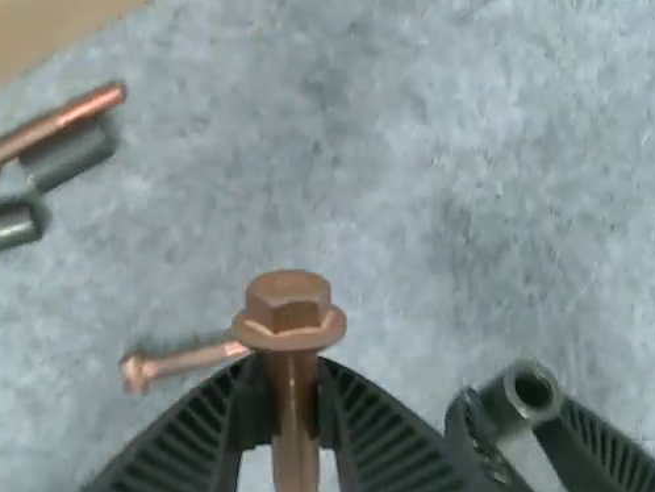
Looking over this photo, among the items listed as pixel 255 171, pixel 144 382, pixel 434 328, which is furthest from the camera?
pixel 434 328

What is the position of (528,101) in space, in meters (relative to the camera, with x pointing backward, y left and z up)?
(-0.310, -0.103, 0.074)

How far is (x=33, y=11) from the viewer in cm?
21.1

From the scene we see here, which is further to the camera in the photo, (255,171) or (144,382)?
(255,171)

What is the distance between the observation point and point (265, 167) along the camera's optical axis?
0.910ft

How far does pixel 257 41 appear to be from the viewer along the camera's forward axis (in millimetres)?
276

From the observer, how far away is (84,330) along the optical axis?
259 mm

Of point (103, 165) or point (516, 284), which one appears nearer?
point (103, 165)

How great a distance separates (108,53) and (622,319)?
11.49 inches

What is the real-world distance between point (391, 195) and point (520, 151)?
0.074 meters

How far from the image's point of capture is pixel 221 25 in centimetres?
27.3

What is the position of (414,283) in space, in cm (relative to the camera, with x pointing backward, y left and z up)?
(-29.6, -4.4, -1.9)

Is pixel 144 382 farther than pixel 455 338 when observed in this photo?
No

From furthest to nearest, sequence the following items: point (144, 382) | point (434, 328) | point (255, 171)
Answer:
point (434, 328)
point (255, 171)
point (144, 382)

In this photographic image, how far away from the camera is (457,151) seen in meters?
0.301

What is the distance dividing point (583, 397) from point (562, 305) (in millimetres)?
53

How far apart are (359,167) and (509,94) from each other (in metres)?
0.089

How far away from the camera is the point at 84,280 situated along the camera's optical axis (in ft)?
0.850

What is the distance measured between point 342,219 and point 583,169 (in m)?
0.135

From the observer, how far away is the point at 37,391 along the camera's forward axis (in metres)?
0.254

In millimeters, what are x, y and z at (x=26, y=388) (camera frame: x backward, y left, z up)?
(-253, 129, -61)

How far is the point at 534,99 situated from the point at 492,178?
0.047 meters

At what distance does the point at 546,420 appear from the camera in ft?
0.607
